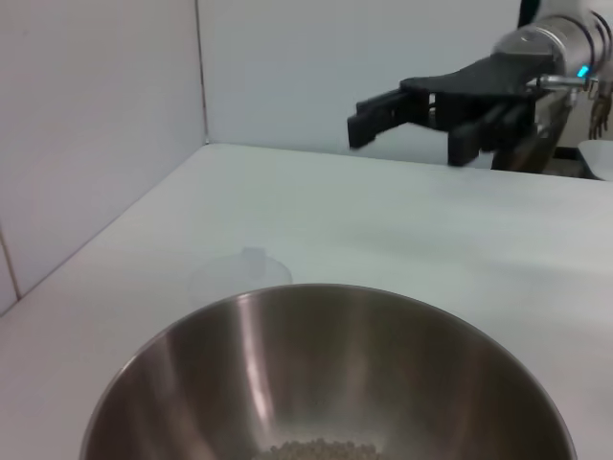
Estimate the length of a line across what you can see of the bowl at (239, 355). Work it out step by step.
Physical size ≈ 21.1 cm
Edge pixels: (120, 371), (528, 371)
Size in pixels = 528 - 120 = 408 px
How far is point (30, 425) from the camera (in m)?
0.393
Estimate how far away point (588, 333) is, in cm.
47.5
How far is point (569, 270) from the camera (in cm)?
55.4
